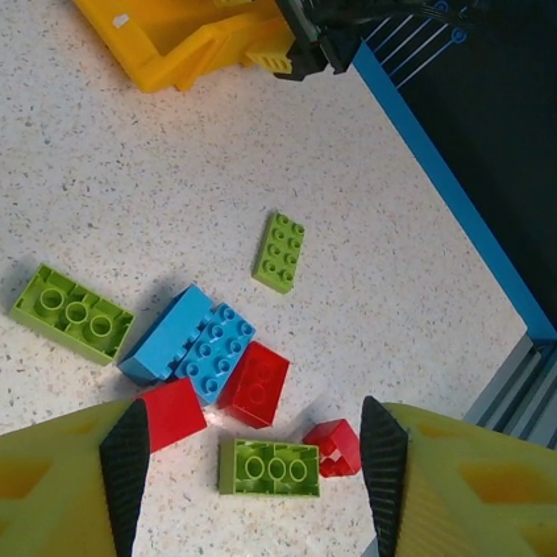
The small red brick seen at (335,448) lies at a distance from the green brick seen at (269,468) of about 5.0 cm.
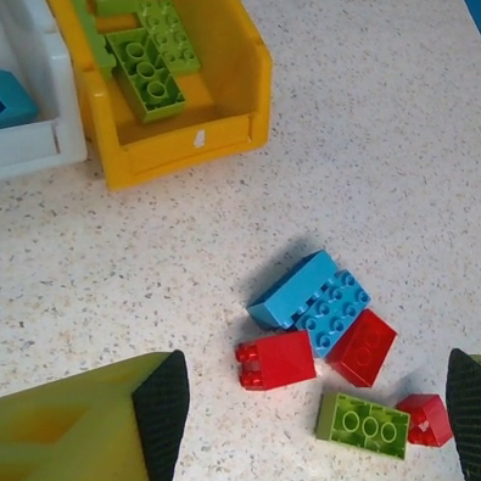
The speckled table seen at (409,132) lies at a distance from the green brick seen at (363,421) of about 27.6 cm.
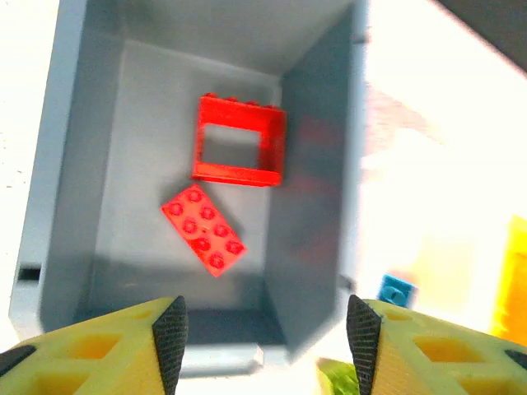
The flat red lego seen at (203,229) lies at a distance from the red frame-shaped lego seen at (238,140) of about 8.1 cm.
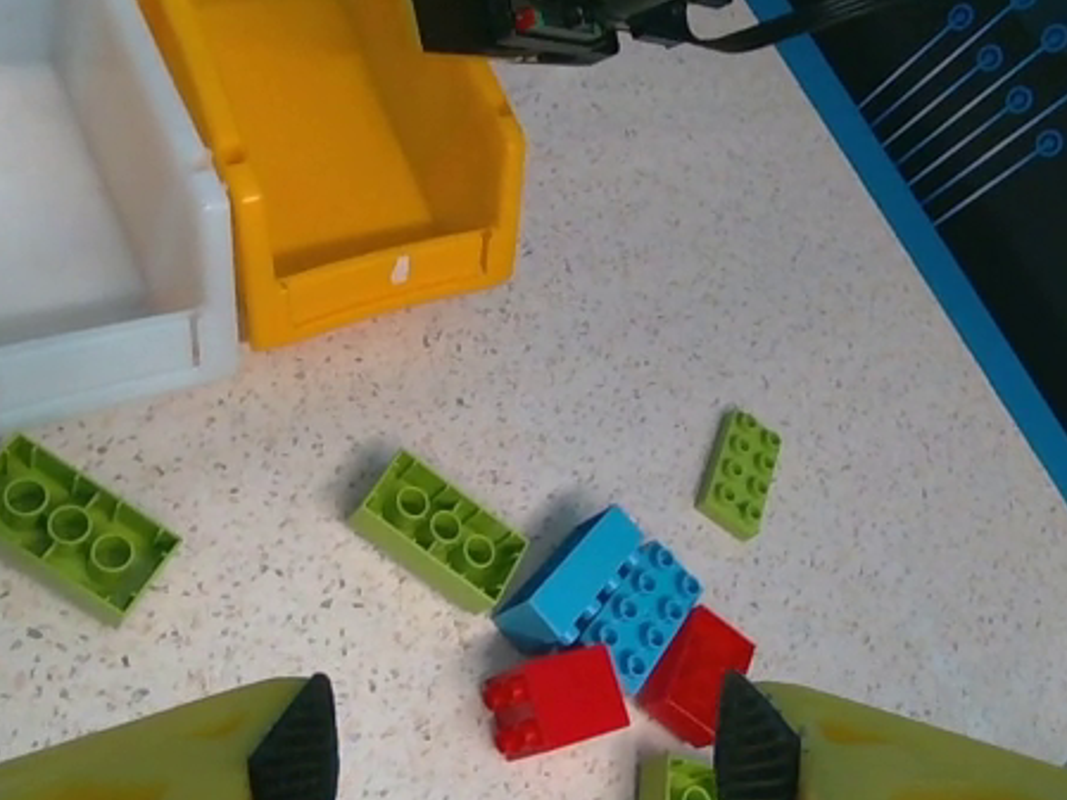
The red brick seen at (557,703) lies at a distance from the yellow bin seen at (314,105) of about 28.8 cm.
